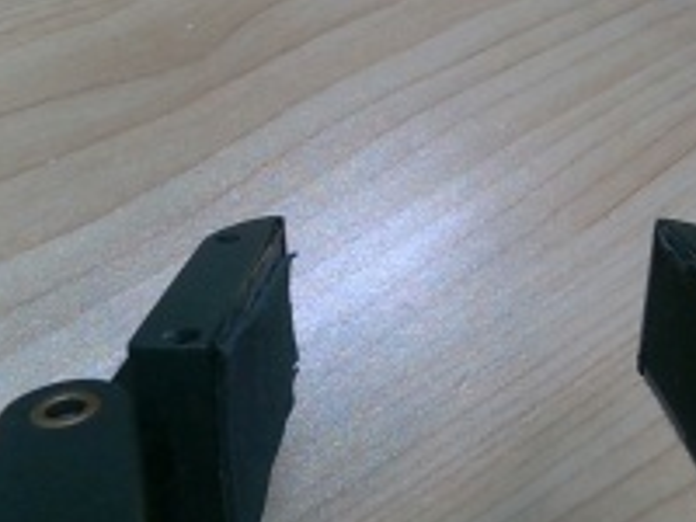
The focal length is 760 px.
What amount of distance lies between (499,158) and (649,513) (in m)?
0.074

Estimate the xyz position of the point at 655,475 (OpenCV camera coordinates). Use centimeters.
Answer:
(5.5, 3.8, 12.9)

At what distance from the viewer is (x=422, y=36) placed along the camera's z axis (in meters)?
0.165

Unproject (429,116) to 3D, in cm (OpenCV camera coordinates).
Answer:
(1.7, -3.0, 15.6)

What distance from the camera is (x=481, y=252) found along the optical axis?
0.471 ft

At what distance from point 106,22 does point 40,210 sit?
4.3cm

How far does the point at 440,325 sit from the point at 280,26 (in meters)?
0.071

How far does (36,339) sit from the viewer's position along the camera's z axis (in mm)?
123

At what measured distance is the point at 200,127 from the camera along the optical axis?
0.145 m

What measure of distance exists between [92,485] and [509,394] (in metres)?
0.084

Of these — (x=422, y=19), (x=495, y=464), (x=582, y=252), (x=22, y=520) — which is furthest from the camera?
(x=422, y=19)

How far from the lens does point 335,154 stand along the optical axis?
148 mm

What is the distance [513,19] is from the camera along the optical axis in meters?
0.172

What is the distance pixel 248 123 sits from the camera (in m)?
0.147

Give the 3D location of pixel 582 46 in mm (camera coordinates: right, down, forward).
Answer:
(55, -50, 173)

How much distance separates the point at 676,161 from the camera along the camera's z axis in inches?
6.38

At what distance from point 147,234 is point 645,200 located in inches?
3.94

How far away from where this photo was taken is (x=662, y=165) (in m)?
0.161

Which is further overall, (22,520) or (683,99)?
(683,99)

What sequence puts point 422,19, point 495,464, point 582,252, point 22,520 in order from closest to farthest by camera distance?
point 22,520 → point 495,464 → point 582,252 → point 422,19

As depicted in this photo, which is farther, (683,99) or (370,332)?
(683,99)

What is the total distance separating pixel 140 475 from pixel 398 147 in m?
0.098
